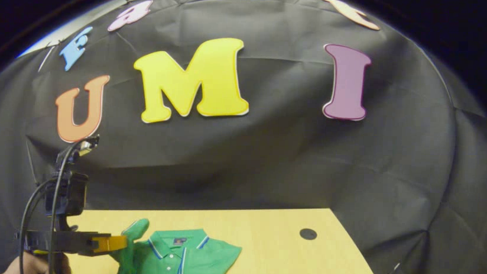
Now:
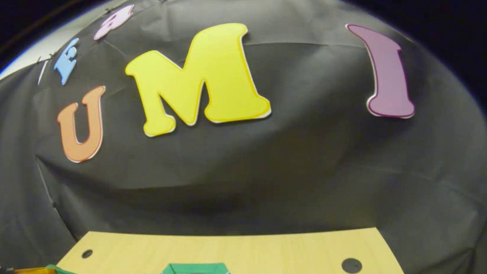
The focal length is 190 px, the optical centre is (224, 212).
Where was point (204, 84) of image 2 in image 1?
[200, 85]
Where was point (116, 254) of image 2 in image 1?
[103, 227]
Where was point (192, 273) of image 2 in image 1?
[176, 238]
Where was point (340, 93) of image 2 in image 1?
[304, 100]
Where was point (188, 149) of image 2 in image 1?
[179, 135]
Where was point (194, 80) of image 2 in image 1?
[192, 81]
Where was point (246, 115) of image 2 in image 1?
[229, 112]
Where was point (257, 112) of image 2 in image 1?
[238, 110]
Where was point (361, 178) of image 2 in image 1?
[316, 165]
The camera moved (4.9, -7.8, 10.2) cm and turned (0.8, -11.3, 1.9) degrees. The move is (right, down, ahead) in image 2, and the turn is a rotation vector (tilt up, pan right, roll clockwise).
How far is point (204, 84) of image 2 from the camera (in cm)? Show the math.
Match in image 1: (200, 85)
Lens distortion: too large to triangulate
Depth ≈ 32.9 cm
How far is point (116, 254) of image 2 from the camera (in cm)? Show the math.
Match in image 1: (103, 227)
Lens distortion: too large to triangulate
Depth ≈ 53.4 cm
